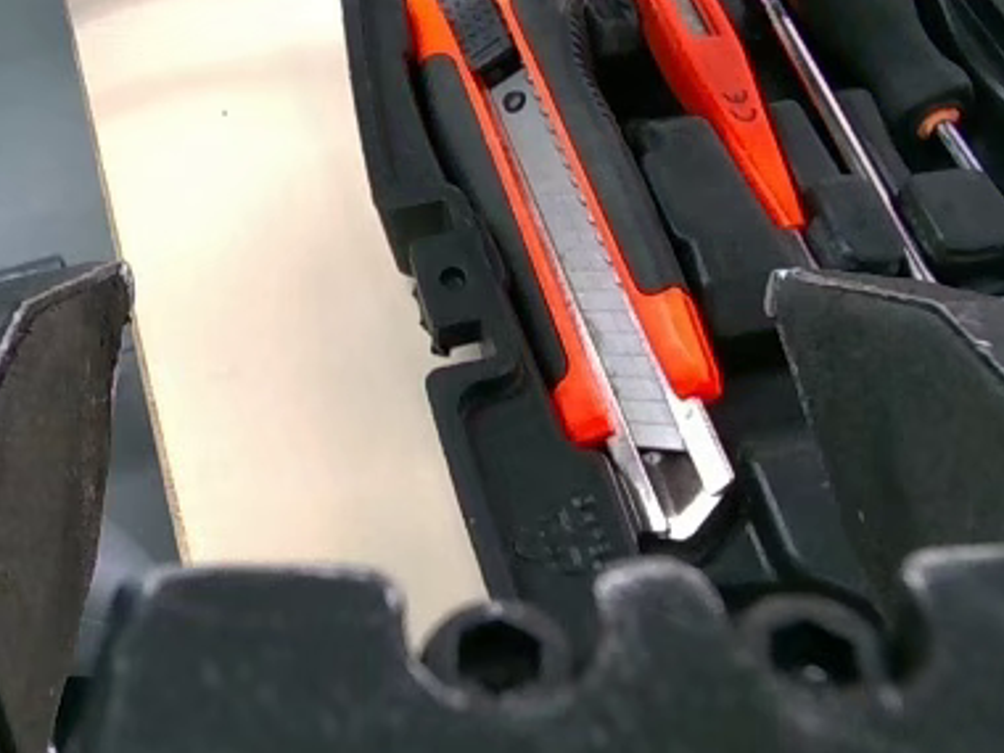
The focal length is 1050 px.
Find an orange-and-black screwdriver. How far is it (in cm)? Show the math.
Position in the image: (688, 27)
Edge pixels: (668, 80), (742, 44)
Size in pixels = √((742 − 668)² + (80 − 44)²) = 82 px
Physical size ≈ 1.8 cm
Distance = focal length × physical size / size in pixels = 1050 × 1.8 / 82 = 23.0 cm
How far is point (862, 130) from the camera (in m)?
0.217
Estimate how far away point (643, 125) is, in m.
0.217
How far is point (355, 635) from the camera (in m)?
0.050
